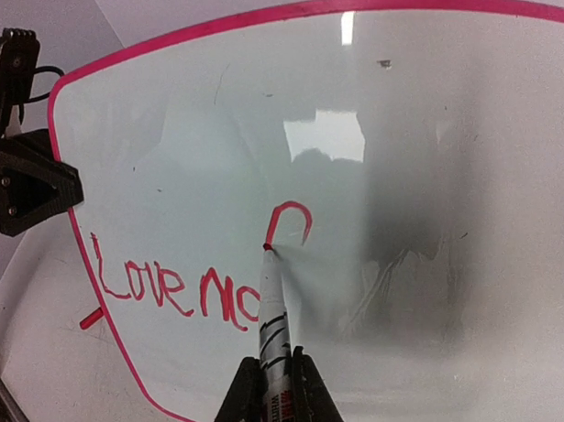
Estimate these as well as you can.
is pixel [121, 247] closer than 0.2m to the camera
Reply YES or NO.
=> YES
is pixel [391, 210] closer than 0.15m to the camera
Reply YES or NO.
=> YES
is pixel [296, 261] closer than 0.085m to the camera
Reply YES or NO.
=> NO
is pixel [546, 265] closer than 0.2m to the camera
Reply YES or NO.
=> YES
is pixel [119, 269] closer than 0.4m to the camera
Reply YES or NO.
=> YES
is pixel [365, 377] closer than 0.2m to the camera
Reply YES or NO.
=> YES
